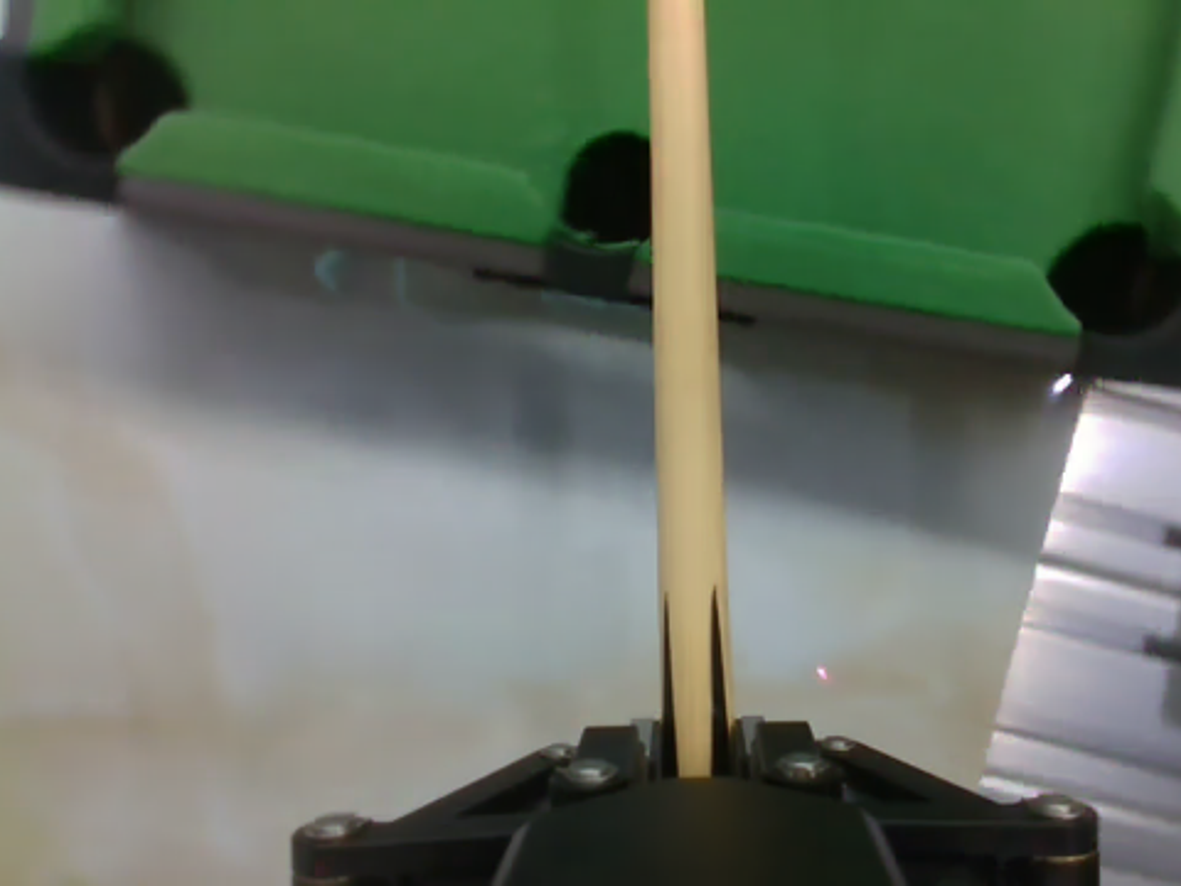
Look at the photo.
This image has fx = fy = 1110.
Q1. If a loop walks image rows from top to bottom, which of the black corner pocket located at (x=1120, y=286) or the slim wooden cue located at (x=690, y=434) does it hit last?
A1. the slim wooden cue

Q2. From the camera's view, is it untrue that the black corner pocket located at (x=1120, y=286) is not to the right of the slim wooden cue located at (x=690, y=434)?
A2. yes

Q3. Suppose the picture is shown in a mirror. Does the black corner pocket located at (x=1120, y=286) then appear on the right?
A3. no

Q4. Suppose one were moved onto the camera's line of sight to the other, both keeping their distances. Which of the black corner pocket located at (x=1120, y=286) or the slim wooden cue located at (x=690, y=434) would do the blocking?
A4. the slim wooden cue

